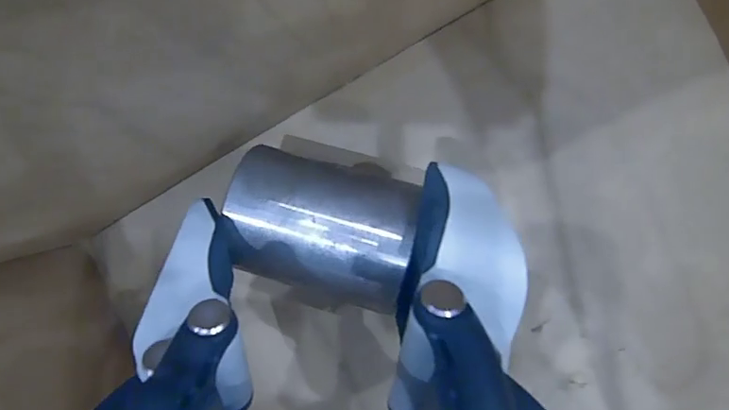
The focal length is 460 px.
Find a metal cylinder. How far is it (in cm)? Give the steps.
Pixel: (322, 228)
Opposite edges: (300, 287), (335, 165)
Size in pixels = sqrt((335 - 300)^2 + (287 - 165)^2) = 127 px
Actual size: about 3.3 cm
Depth = focal length * actual size / size in pixels = 460 * 3.3 / 127 = 12.0 cm
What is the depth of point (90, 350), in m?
0.17
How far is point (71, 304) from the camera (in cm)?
17.1
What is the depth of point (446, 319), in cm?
8.1
